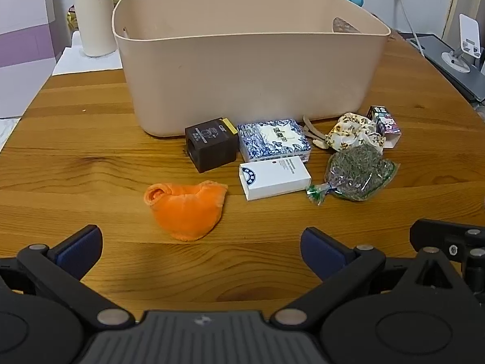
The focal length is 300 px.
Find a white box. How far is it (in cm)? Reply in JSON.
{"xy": [270, 178], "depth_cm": 26.1}
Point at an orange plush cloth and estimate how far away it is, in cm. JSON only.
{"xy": [187, 211], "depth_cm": 22.8}
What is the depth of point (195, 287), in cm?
20.6
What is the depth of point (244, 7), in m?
0.407
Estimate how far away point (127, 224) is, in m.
0.246
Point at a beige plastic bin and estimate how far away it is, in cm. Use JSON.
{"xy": [241, 53], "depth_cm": 24.4}
